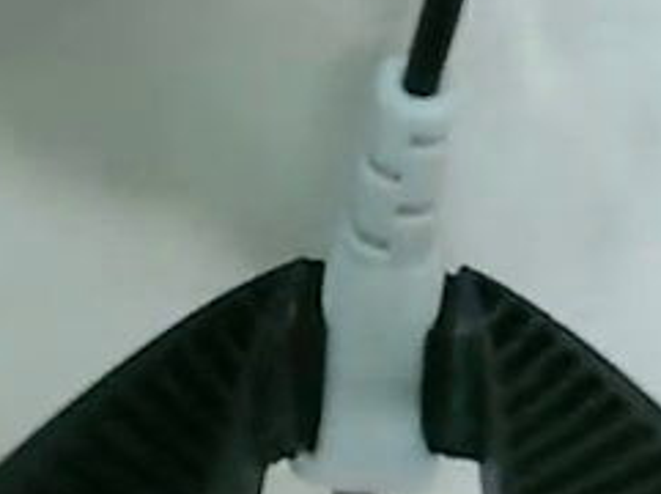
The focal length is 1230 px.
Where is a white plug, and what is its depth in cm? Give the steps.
Pixel: (382, 275)
Edges: (328, 270), (441, 288)
Apparent span = √((441 - 328)² + (288 - 270)²) = 114 px
Actual span ≈ 1.2 cm
Distance = focal length × actual span / apparent span = 1230 × 1.2 / 114 = 12.9 cm
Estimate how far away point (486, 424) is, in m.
0.110
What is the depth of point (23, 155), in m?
0.129
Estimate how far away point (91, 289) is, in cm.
14.1
